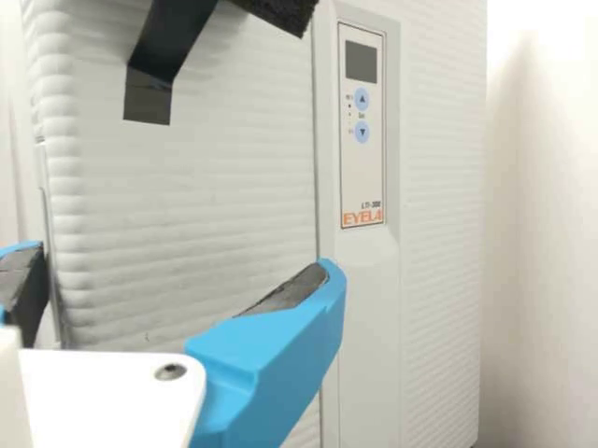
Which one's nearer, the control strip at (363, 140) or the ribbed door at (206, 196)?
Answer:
the ribbed door
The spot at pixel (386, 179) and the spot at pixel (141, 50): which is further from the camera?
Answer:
the spot at pixel (386, 179)
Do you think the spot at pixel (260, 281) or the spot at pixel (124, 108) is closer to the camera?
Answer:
the spot at pixel (124, 108)
